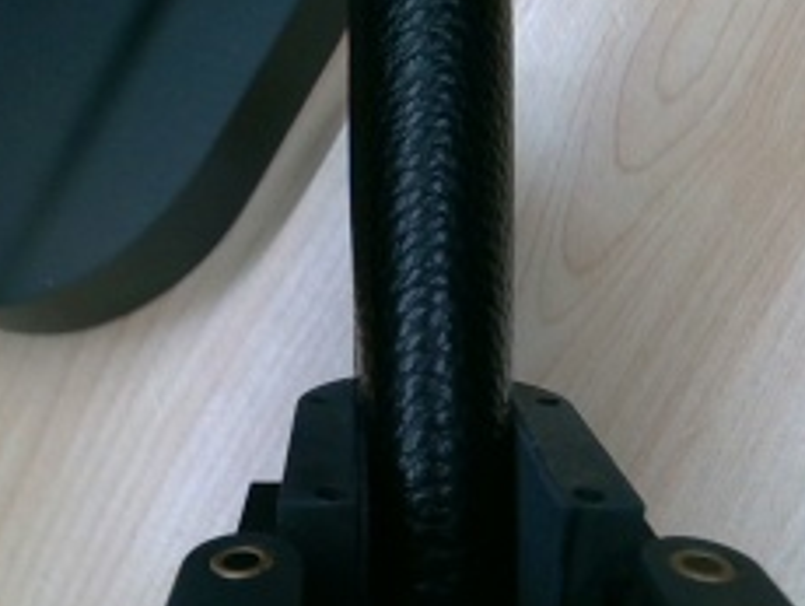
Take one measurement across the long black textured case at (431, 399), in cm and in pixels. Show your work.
Real size ≈ 1.7 cm
Edge pixels: (364, 400), (507, 398)
Apparent size = √((507 - 364)² + (400 - 398)²) = 143 px
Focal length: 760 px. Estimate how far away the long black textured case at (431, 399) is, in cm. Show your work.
Depth = focal length × real size / apparent size = 760 × 1.7 / 143 = 9.0 cm
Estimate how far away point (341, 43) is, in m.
0.226
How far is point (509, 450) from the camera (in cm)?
9.3
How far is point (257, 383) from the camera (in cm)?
21.7
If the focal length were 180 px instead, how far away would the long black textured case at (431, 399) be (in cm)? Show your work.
Depth = focal length × real size / apparent size = 180 × 1.7 / 143 = 2.1 cm
